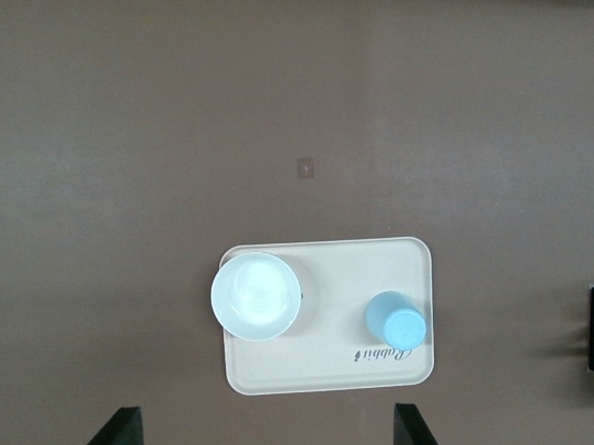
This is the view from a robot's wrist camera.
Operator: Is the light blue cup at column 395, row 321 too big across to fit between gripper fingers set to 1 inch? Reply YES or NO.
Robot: YES.
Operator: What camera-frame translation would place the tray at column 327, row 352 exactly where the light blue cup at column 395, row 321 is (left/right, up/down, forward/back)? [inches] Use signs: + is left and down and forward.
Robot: [-3.2, -2.3, -3.4]
